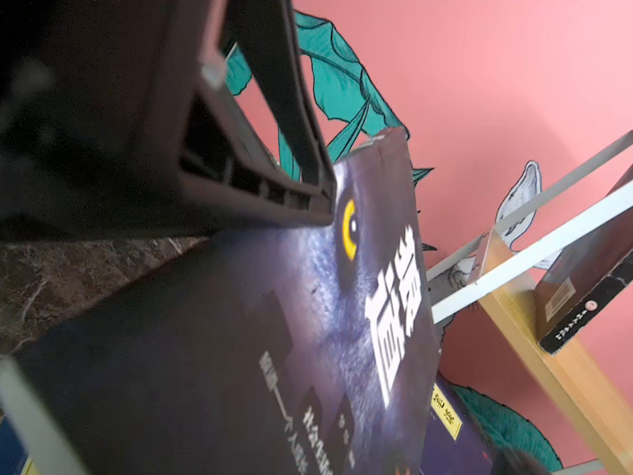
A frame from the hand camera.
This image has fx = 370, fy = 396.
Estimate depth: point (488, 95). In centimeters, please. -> about 51.1 cm
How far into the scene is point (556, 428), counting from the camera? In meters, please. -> about 0.566 m
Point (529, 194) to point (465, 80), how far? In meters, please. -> about 0.171 m
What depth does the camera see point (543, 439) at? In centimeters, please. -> about 57.6 cm
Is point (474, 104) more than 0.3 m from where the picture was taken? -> yep
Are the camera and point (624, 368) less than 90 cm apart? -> yep
